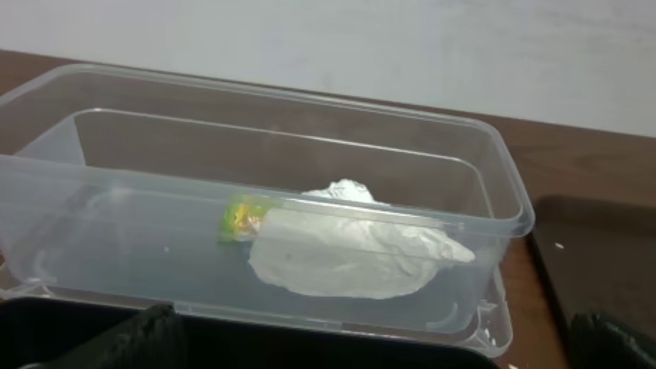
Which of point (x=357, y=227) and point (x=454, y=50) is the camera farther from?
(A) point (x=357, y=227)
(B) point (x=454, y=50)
(B)
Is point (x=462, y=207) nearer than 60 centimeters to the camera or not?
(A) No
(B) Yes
(B)
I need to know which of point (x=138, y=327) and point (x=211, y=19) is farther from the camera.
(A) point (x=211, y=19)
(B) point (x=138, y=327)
(A)
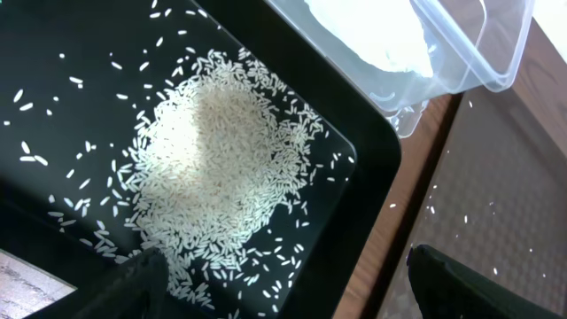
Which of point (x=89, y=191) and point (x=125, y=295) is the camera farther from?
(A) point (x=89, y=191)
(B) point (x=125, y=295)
(A)
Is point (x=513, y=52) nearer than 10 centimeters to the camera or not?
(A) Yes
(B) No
(B)
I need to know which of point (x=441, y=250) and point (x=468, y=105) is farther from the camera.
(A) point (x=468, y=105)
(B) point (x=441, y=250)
(A)
